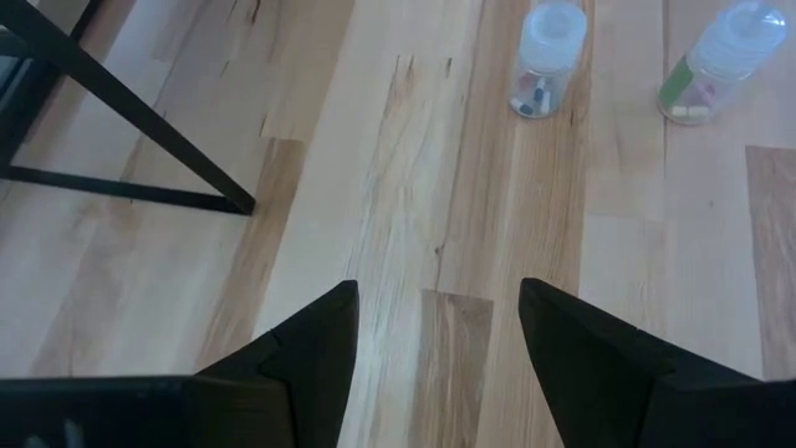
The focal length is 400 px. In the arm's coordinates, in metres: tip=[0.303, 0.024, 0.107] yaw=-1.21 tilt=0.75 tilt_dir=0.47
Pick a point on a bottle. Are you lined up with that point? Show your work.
Bottle: at (741, 37)
Spot straight below the gripper: (444, 347)
Error right in the picture ≈ 0.150 m
Error up in the picture ≈ 0.134 m
Picture right, in the arm's axes = (cos(yaw), sin(yaw)) = (cos(-1.21), sin(-1.21)) = (0.353, -0.936)
Picture up, in the arm's axes = (-sin(yaw), cos(yaw)) = (0.936, 0.353)
Move = error right × picture right + error up × picture up = 0.150 × (0.353, -0.936) + 0.134 × (0.936, 0.353) = (0.178, -0.093) m
Goal = tip + move = (0.303, 0.024) + (0.178, -0.093) = (0.481, -0.069) m
Length of the move = √(0.178² + (-0.093)²) = 0.201 m
Lined up (within 0.02 m)? 0.201 ≥ 0.02, so no
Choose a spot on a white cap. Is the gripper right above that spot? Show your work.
White cap: at (556, 25)
Spot straight below the gripper: (444, 347)
Error right in the picture ≈ 0.066 m
Error up in the picture ≈ 0.152 m
Picture right, in the arm's axes = (cos(yaw), sin(yaw)) = (cos(-1.21), sin(-1.21)) = (0.353, -0.936)
Picture up, in the arm's axes = (-sin(yaw), cos(yaw)) = (0.936, 0.353)
Move = error right × picture right + error up × picture up = 0.066 × (0.353, -0.936) + 0.152 × (0.936, 0.353) = (0.166, -0.008) m
Goal = tip + move = (0.303, 0.024) + (0.166, -0.008) = (0.469, 0.016) m
Length of the move = √(0.166² + (-0.008)²) = 0.166 m
Lined up (within 0.02 m)? 0.166 ≥ 0.02, so no
